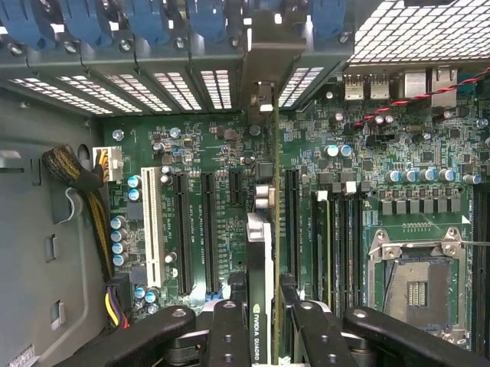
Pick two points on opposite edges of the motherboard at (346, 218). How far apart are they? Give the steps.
Physical size ≈ 27.2 cm
Edge pixels: (112, 218), (473, 218)
Size in pixels = 473 - 112 = 361 px
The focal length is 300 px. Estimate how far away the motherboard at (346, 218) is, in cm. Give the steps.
Distance from the camera = focal length * physical size / size in pixels = 300 * 27.2 / 361 = 22.6 cm
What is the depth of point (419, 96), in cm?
17.9
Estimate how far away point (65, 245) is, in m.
0.18
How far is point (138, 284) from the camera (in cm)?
22.6
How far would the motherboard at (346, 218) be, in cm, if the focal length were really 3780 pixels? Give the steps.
Distance from the camera = focal length * physical size / size in pixels = 3780 * 27.2 / 361 = 284.8 cm
